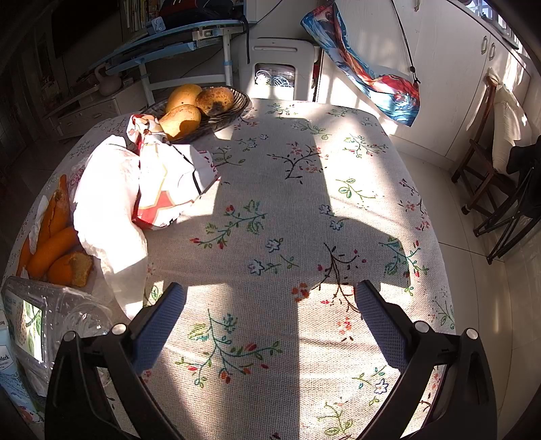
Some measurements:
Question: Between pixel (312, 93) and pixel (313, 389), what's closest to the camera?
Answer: pixel (313, 389)

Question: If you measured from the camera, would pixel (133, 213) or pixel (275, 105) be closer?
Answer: pixel (133, 213)

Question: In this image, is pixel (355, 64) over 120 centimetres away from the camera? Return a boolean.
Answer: false

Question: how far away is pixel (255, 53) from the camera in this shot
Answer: 68.5 centimetres

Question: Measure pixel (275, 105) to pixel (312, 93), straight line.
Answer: 77.2 centimetres

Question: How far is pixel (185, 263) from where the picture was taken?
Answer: 11.9 centimetres

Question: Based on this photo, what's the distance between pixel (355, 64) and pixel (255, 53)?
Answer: 43.4 centimetres

